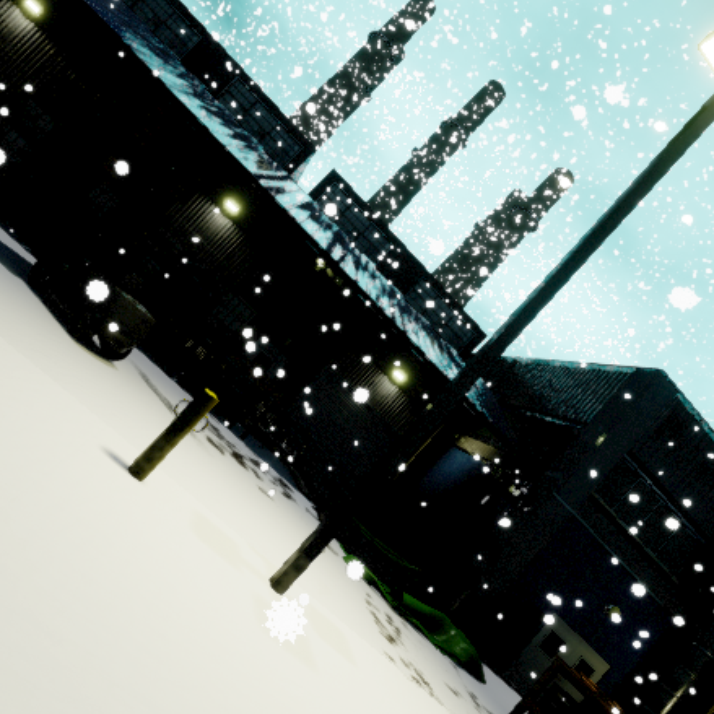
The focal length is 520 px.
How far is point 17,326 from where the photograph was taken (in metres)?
7.01

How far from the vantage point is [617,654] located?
16.8 meters

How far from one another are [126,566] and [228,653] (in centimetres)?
101

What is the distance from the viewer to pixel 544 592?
15974mm

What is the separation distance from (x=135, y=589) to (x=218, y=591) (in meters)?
1.20

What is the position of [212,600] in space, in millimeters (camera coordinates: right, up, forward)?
(-1241, -2089, 4276)

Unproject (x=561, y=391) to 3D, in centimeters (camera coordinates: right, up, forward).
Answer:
(758, -132, 1981)

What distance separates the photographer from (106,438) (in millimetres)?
5557

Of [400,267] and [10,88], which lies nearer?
[10,88]

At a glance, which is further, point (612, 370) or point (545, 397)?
point (545, 397)

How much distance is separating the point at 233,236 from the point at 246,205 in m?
1.30

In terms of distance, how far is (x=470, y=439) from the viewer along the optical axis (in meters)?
22.0

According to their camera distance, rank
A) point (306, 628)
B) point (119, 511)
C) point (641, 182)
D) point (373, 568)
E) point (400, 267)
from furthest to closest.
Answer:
point (400, 267), point (373, 568), point (641, 182), point (306, 628), point (119, 511)

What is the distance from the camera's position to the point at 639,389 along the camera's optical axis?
16.4 metres

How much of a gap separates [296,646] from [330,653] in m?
0.77

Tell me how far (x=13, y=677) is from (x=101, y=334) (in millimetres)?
7747

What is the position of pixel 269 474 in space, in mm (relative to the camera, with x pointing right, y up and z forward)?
(-2348, -3125, 13530)

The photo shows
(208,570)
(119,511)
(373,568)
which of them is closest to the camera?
(119,511)

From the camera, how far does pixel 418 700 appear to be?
21.5 ft

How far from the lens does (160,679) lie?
2887 mm

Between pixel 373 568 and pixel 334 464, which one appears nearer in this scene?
pixel 373 568

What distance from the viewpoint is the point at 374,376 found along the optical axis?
21.9 meters

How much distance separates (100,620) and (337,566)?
26.5 ft
